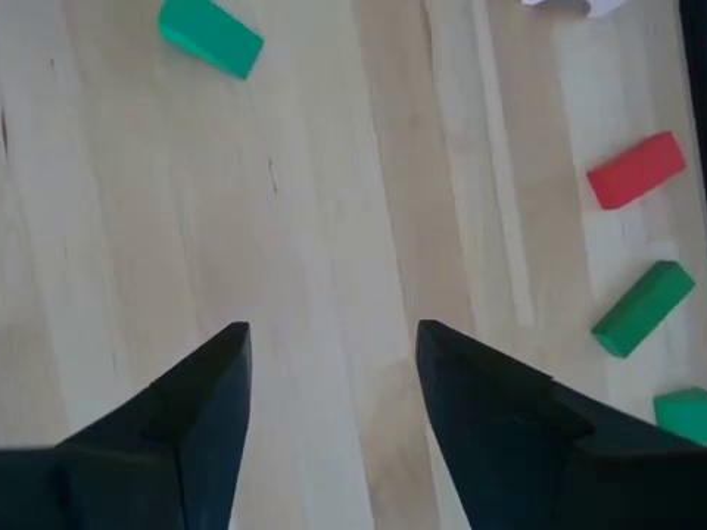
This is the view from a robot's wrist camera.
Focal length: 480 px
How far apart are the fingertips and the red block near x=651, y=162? Close to 34.3 cm.
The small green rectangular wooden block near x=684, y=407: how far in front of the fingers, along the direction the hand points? 19.1 cm forward.
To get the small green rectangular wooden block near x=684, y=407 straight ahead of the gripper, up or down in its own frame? It's down.
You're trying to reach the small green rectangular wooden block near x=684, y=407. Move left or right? Right, judging by the image.
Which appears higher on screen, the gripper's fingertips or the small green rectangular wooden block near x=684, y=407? The gripper's fingertips are higher in the shot.
